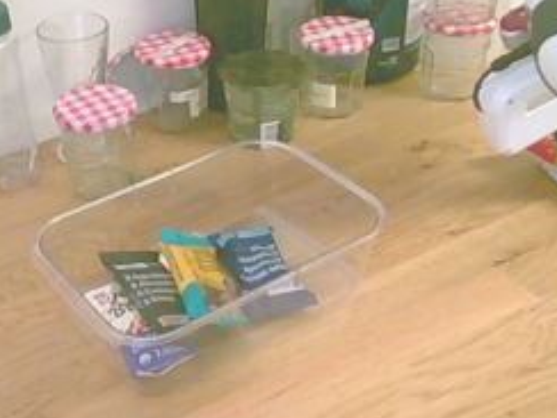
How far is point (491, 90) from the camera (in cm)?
73.8
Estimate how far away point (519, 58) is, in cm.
72.2
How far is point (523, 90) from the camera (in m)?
0.73
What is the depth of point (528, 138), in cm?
76.9
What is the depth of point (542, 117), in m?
0.76
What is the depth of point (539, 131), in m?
0.77
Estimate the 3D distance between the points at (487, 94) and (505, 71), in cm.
2.3
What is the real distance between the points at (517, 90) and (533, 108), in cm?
3.2
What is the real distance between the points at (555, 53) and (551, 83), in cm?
2.8
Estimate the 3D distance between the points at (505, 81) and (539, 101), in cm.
4.0
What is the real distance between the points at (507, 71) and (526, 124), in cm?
5.3
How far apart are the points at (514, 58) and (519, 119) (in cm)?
5.6
